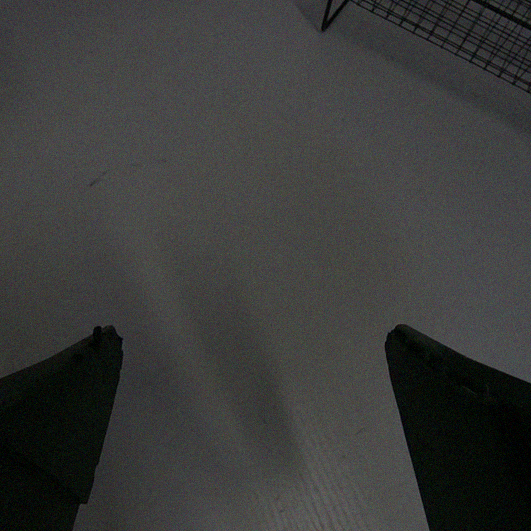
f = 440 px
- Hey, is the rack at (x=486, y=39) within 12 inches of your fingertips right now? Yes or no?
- No
